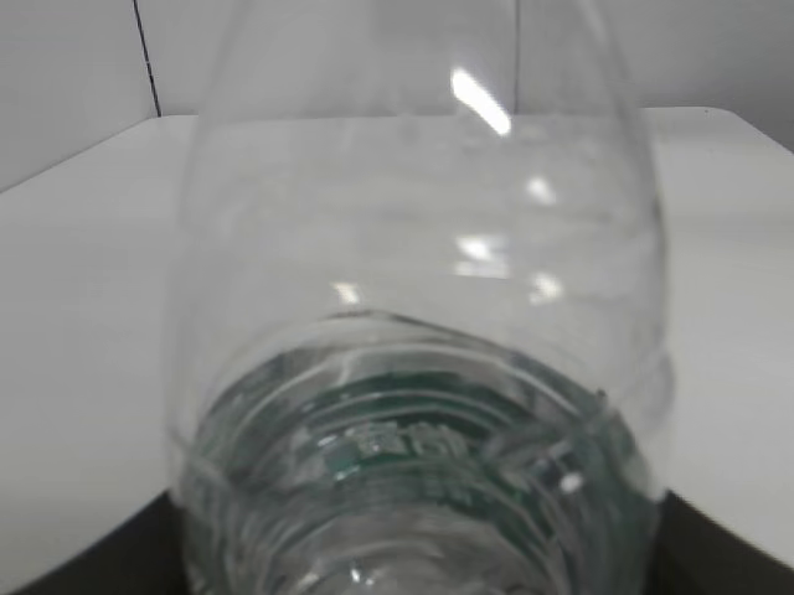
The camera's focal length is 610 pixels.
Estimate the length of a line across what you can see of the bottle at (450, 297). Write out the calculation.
Real size ~ 24.3 cm
Edges: (169, 297), (665, 297)
Size in the image = 665 - 169 = 496 px
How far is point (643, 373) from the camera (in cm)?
24.0
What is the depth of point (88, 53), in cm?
57.2
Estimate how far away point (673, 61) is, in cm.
61.3
